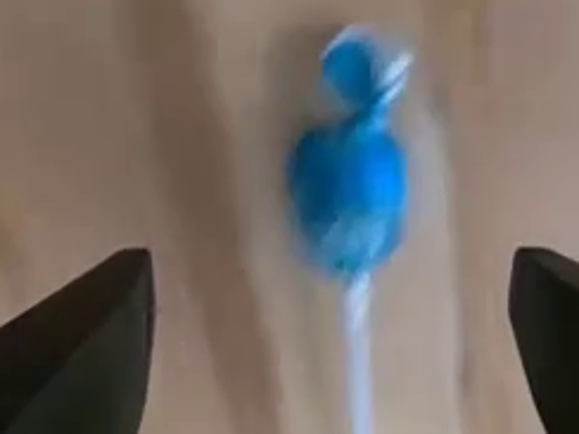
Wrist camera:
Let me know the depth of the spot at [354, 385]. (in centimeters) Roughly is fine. The spot at [354, 385] sits about 16 centimeters away.
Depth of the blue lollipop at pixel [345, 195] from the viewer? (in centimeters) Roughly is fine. I'd estimate 12 centimeters.
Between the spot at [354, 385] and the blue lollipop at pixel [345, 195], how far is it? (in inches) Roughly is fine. Close to 2 inches.
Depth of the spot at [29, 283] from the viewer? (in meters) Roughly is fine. It's 0.15 meters away.
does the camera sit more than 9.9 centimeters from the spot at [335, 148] yes
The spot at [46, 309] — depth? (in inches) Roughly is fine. The spot at [46, 309] sits about 3 inches away.
